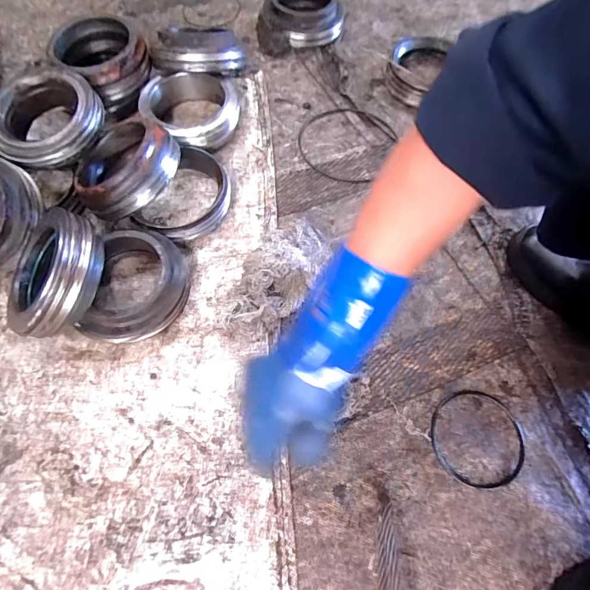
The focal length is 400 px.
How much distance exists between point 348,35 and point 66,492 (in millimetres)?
882

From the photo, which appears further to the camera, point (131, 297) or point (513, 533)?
point (131, 297)

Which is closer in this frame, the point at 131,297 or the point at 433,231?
the point at 433,231

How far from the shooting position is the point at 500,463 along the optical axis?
47.7 centimetres

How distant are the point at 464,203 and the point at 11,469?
0.546 meters

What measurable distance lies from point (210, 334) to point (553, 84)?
0.437m

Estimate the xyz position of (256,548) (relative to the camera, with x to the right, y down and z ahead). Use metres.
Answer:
(-0.041, 0.272, 0.435)

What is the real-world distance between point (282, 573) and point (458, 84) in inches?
18.54

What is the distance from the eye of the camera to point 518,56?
0.730 ft

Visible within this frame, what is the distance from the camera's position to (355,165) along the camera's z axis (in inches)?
25.73

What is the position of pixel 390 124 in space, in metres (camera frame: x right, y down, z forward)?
(0.163, -0.290, 0.690)

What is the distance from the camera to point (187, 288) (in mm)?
544

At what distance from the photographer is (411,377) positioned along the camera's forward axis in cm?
51.5

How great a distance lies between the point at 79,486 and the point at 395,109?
28.74 inches

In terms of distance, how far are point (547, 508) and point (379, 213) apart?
0.403 metres

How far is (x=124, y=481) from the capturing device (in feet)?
1.515

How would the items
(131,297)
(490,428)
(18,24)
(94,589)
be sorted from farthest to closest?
(18,24)
(131,297)
(490,428)
(94,589)

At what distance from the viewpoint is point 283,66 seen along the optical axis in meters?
0.753

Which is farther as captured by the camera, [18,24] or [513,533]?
[18,24]

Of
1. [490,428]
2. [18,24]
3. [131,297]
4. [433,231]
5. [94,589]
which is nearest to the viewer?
[433,231]

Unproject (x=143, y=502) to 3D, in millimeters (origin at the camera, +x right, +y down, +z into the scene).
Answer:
(-169, 231, 451)

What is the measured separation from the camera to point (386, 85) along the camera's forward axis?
72.8 centimetres

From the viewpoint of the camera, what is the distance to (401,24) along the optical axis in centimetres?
79.9
